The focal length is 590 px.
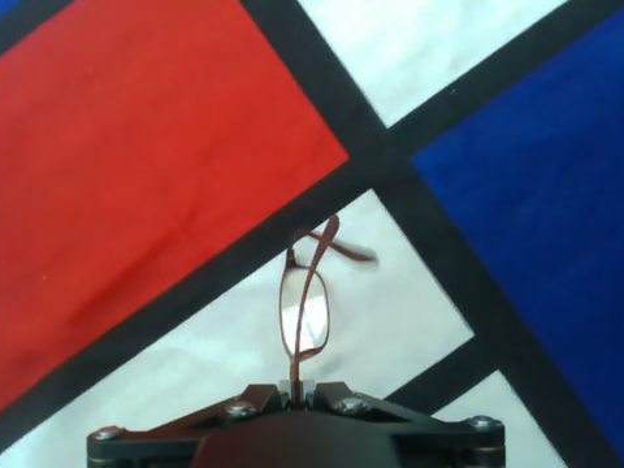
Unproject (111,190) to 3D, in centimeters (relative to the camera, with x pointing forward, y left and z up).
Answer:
(33.3, 11.4, 2.5)

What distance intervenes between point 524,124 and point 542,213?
0.050 meters

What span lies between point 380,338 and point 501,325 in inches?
2.54

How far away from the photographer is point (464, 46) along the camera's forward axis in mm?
323

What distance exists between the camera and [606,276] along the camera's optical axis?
1.028ft

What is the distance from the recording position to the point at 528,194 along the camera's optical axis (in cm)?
31.8

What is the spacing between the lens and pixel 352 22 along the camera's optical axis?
0.328m

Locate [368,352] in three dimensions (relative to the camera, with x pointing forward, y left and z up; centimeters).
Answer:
(32.0, -3.1, -6.5)

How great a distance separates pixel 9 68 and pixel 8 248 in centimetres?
10.5

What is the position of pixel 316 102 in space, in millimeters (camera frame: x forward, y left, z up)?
(327, -3, 74)

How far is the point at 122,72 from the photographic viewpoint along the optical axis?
33.5cm

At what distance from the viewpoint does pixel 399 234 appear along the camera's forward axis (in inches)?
12.66

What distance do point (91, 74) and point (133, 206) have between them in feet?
0.262

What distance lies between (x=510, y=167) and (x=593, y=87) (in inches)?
2.41

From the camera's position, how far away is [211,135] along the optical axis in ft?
1.084

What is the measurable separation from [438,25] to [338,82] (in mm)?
63

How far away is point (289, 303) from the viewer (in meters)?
0.324

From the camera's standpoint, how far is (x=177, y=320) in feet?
1.074
